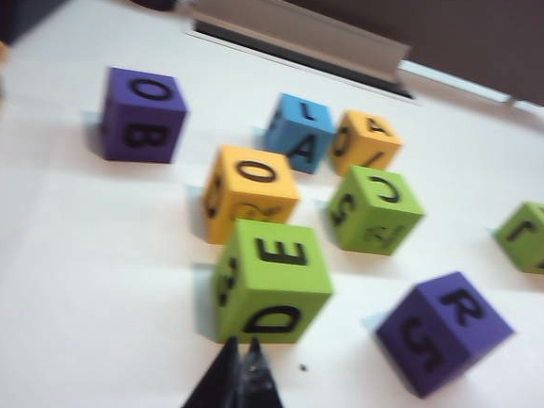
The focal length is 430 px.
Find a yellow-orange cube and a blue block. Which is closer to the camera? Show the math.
Yellow-orange cube: pixel (251, 182), depth: about 28.0 cm
Blue block: pixel (299, 134), depth: about 38.3 cm
Depths: 28.0 < 38.3
Closer: yellow-orange cube
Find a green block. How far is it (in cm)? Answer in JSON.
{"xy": [272, 285], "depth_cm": 21.8}
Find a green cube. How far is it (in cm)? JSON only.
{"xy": [537, 237], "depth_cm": 41.0}
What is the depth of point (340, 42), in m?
0.71
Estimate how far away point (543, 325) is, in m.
0.37
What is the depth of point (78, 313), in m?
0.22
